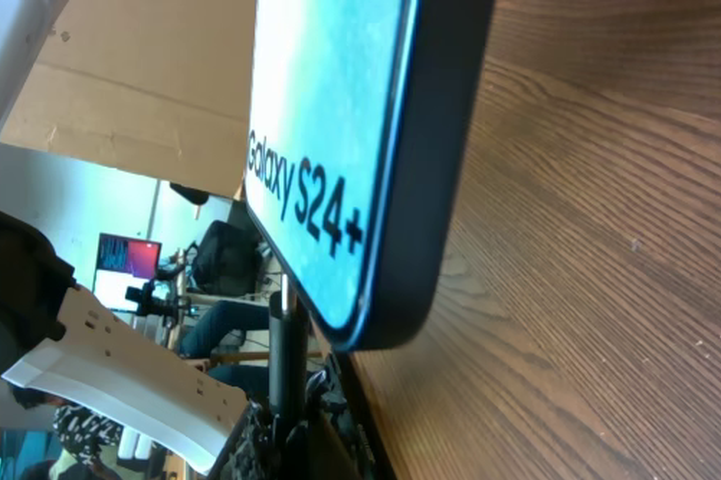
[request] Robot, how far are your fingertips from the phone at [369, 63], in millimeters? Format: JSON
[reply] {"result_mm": 74}
